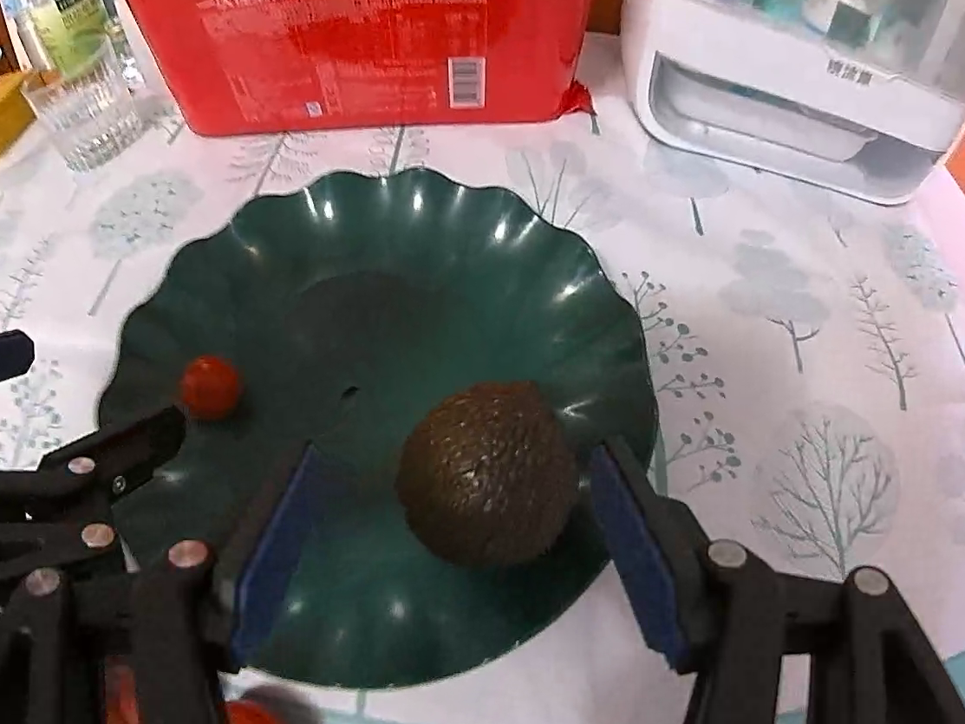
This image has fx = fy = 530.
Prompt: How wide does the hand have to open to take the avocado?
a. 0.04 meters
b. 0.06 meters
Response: b

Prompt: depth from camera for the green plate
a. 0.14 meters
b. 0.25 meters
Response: b

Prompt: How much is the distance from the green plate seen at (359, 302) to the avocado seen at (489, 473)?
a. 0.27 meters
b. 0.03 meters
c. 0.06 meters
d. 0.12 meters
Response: d

